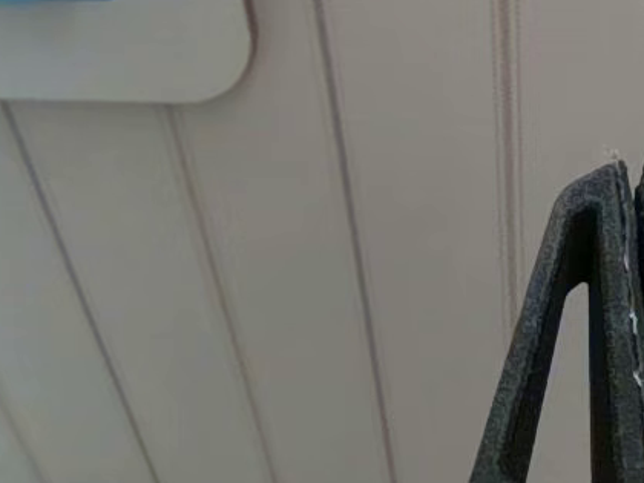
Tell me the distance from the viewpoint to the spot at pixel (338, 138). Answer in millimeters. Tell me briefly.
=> Depth: 669 mm.
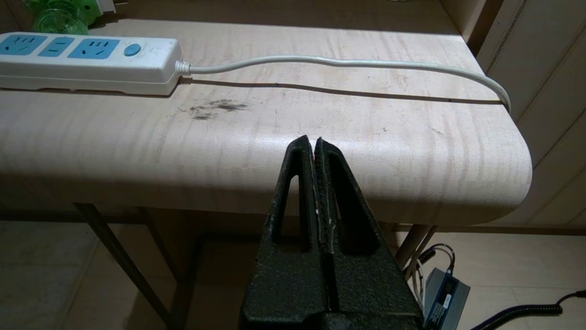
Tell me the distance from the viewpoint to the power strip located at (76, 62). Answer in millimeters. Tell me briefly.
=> Depth: 285 mm.
